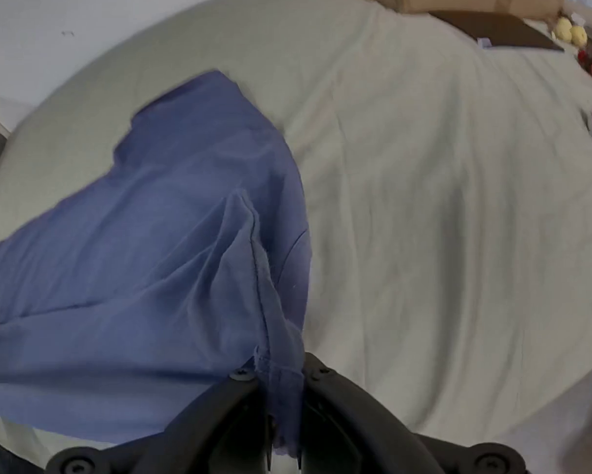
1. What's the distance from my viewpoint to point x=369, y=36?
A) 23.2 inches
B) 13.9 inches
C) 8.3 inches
B
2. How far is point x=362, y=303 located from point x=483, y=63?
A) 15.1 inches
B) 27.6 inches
A
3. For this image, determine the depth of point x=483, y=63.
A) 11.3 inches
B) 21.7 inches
A
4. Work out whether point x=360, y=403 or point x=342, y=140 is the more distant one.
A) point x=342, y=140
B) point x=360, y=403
A
